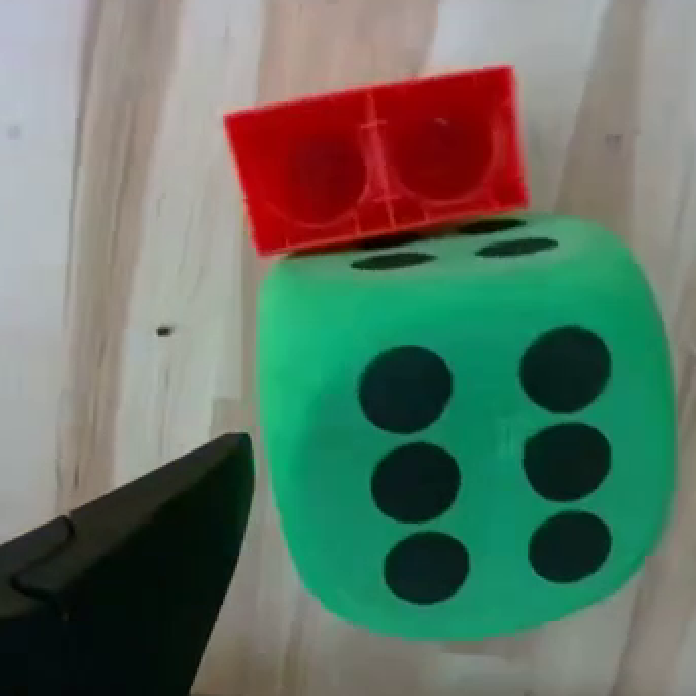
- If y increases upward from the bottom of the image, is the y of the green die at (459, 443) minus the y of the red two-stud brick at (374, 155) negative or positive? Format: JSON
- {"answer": "negative"}
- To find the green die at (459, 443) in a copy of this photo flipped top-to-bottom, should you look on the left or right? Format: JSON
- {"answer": "right"}
